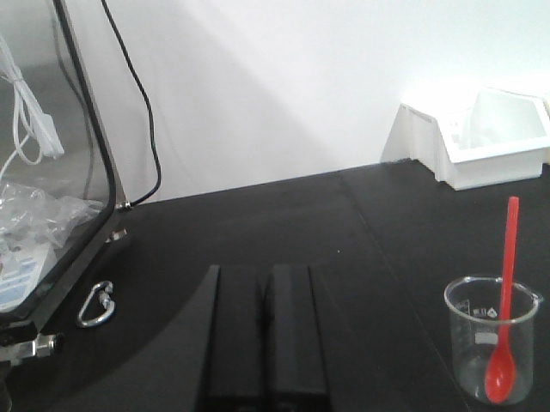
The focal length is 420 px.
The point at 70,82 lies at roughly 641 millimetres from the camera.
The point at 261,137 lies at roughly 838 millimetres from the camera.
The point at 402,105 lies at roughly 811 millimetres from the camera.
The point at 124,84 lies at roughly 809 millimetres from the camera.
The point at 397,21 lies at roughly 771 millimetres from the camera.
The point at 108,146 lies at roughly 708 millimetres from the camera.
